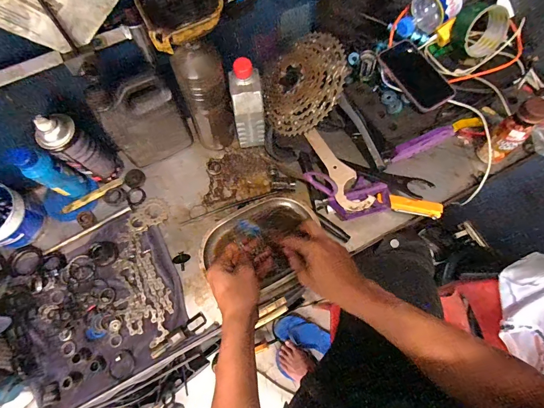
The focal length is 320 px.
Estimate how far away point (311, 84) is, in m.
0.60
